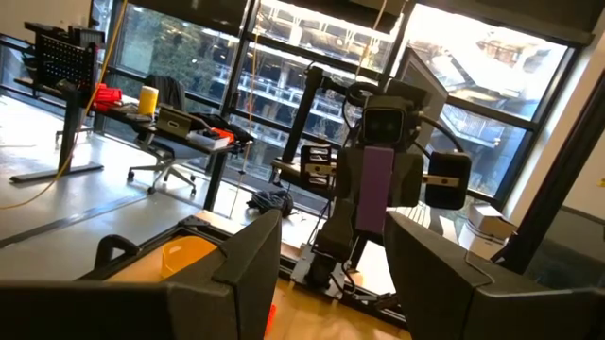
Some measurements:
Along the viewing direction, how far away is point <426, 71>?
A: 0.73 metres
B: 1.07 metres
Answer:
B
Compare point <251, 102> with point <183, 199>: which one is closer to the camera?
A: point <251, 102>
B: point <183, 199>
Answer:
B
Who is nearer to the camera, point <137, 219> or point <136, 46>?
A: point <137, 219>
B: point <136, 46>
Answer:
A
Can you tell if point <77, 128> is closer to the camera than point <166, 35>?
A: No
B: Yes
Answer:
B
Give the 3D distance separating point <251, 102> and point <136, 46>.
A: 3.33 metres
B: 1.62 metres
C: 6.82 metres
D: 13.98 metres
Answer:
B
